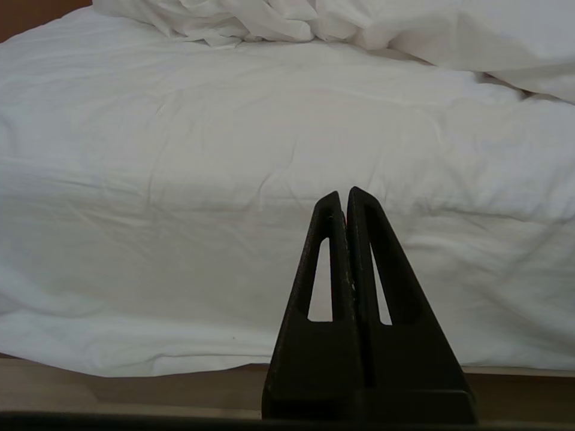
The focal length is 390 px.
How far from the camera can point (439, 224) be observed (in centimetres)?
37.8

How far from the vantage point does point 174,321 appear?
0.496m

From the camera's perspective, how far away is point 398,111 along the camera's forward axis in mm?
438

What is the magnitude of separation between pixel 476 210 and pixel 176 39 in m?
0.534

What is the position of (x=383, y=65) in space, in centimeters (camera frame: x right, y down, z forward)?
(13.8, -21.7, 56.0)

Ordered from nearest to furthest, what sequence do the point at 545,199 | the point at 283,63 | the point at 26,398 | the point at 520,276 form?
1. the point at 545,199
2. the point at 520,276
3. the point at 283,63
4. the point at 26,398

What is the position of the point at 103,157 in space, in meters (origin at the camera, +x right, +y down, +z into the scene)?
(-0.181, -0.057, 0.395)

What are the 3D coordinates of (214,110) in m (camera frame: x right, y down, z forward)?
(-0.080, -0.114, 0.431)

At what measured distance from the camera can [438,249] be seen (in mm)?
390

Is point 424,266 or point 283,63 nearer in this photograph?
point 424,266

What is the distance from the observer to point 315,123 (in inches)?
16.30

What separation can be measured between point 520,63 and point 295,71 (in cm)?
28.4

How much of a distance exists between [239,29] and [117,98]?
26.8 centimetres

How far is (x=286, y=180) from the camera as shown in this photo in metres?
0.375

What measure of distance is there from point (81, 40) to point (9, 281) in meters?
0.389

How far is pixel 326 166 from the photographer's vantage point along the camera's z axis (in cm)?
37.7

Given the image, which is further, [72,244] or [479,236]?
[72,244]

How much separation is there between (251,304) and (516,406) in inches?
23.66

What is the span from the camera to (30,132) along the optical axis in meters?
0.416

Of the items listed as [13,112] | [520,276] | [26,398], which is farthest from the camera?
[26,398]

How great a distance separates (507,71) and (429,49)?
10.8 centimetres

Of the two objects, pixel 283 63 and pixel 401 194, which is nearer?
pixel 401 194

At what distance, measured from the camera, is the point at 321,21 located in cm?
61.6
